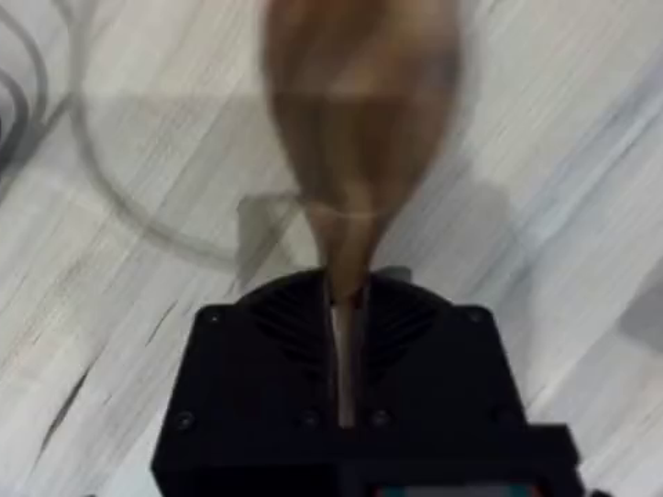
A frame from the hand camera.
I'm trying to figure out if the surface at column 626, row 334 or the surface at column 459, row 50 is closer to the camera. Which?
the surface at column 459, row 50
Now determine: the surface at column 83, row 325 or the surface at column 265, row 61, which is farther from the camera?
the surface at column 83, row 325
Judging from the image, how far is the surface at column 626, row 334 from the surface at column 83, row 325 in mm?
230 millimeters
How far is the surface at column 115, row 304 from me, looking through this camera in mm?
206 millimeters
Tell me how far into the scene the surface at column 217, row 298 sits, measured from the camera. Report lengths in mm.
207 millimeters
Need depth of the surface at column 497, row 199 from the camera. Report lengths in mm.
198 millimeters
